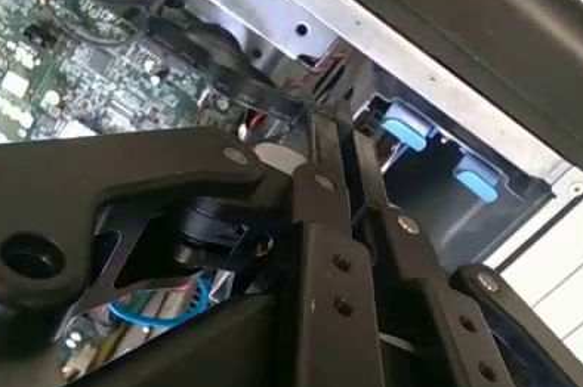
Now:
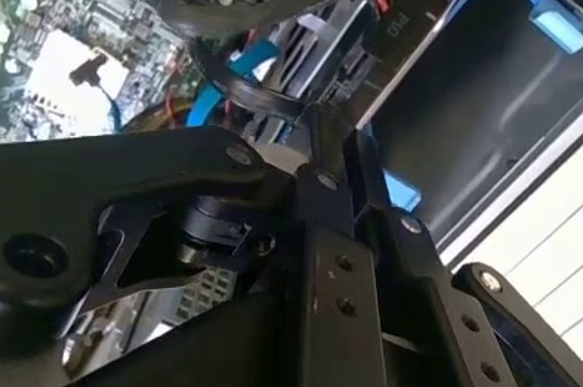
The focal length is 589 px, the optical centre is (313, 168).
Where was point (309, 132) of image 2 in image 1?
on the gripper
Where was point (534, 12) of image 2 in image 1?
[457, 170]
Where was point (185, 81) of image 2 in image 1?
hidden
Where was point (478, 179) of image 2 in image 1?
hidden
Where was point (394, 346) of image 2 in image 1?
on the gripper
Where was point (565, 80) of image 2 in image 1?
[490, 217]
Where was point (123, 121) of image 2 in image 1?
hidden
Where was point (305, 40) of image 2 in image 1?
hidden
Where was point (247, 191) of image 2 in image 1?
on the gripper
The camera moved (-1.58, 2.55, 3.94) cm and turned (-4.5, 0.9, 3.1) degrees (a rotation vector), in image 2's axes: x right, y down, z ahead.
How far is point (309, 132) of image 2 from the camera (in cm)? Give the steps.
Same point in image 1: it moves with the camera, so can't triangulate
Depth ~ 14.2 cm
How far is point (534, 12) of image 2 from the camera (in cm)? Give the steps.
Same point in image 1: (457, 170)
Lens distortion: small
Without the rotation = (457, 170) rotated by (4.5, -0.9, -3.1) degrees = (446, 116)
Disparity in y = 116 - 12 = 104 px
Pixels from centre = 116 - 168 = -52 px
Depth = (focal length * move down - pixels from centre * move ahead) / disparity = (589 * 2.55 - (-52) * 3.94) / 104 = (1501.95 - (-204.88)) / 104 = 1706.83 / 104 = 16.4 cm
